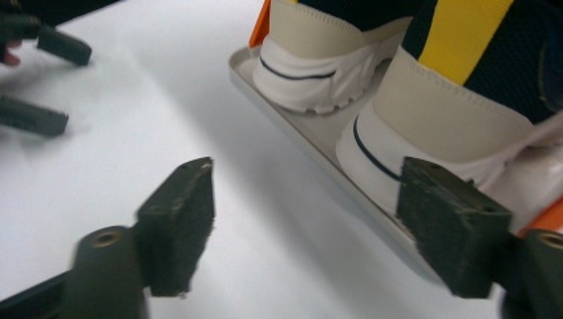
<question>Straight-line distance, the spot at pixel (63, 270) to the orange post at pixel (260, 25) (mm)? Leave out the unit.</question>
<answer>227</answer>
<question>How far is the spot at pixel (360, 84) from me, looking through this camera (mm)? Leave out the unit.</question>
<answer>214</answer>
<question>Estimate the camera's range to the orange post at pixel (260, 25). (Unit: mm) Leave out the unit.</question>
<answer>250</answer>
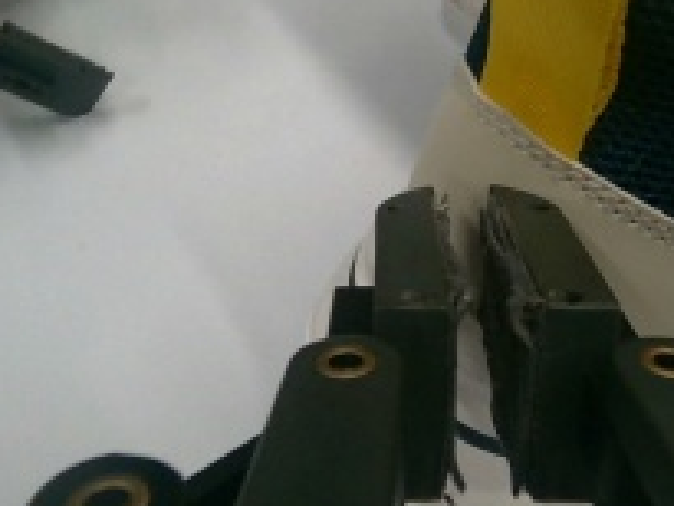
<question>Straight-line distance, the spot at pixel (90, 386) to the spot at pixel (376, 41) (mm)? Leave out the unit.</question>
<answer>168</answer>
<question>How far is the spot at pixel (254, 363) from me, looking through this camera (mm)? Leave out the unit.</question>
<answer>209</answer>
<question>Estimate the camera's range to the spot at pixel (100, 208). (Unit: mm) Leave out the unit.</question>
<answer>253</answer>
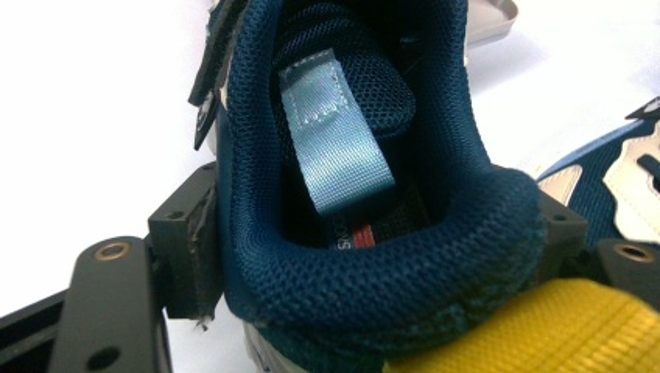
<question>Straight-line distance, the held shoe at pixel (366, 156) to the small tongue label at pixel (358, 235) (mm)? Leave out the unit.</question>
<answer>20</answer>
<question>How far is the small tongue label at pixel (358, 235) from me, looking through this camera (mm)? Leave out the unit.</question>
<answer>84</answer>
<question>Estimate the camera's range to the spot at pixel (424, 153). (Unit: mm) Leave out the unit.</question>
<answer>87</answer>
